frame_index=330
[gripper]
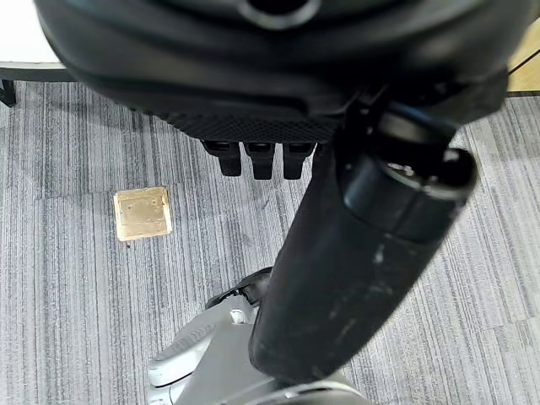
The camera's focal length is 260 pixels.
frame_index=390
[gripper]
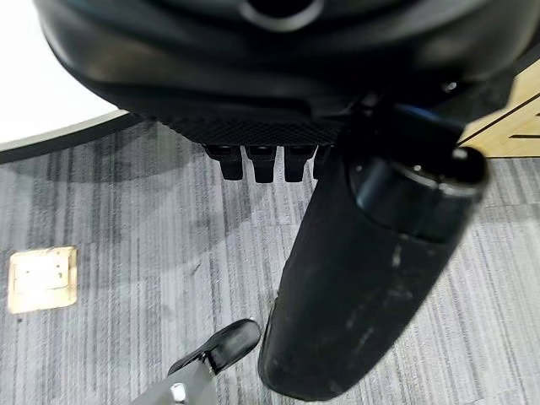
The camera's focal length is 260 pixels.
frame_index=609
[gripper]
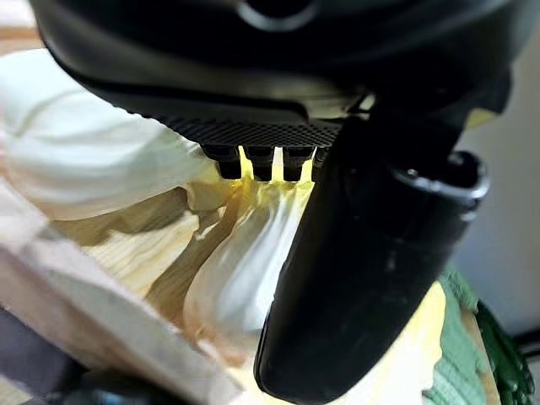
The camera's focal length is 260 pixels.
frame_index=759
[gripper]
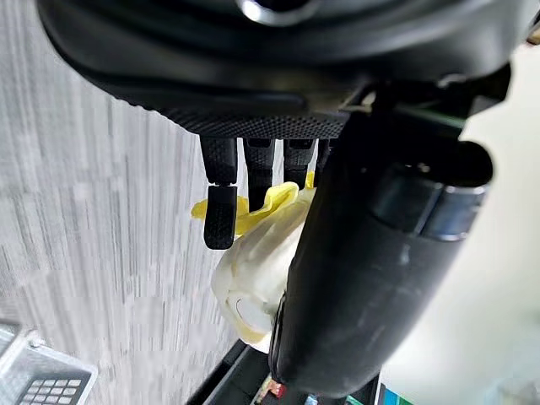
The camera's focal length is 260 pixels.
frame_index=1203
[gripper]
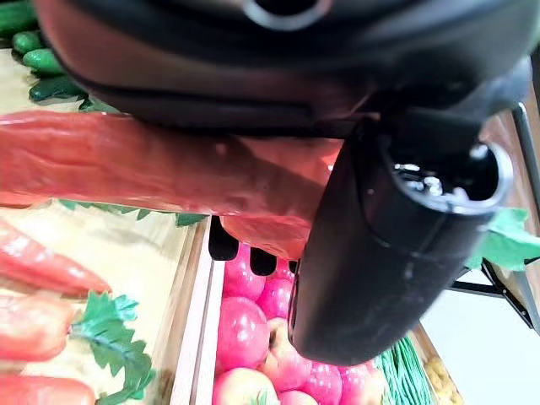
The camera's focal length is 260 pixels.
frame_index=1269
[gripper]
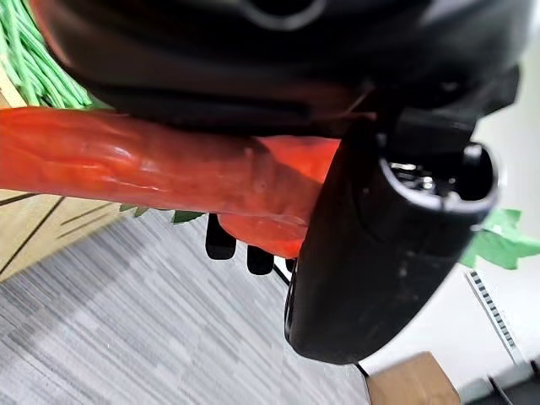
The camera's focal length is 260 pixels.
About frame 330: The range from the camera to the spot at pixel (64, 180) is 586 millimetres.
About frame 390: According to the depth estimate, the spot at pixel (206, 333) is 578 millimetres from the camera.
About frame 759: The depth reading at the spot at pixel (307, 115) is 65 millimetres.
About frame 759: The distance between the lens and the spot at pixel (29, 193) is 642 millimetres.
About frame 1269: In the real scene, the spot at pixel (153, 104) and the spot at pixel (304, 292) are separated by 66 millimetres, point to point.
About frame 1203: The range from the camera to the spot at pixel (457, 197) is 54 millimetres.
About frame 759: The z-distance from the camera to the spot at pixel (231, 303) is 128 millimetres.
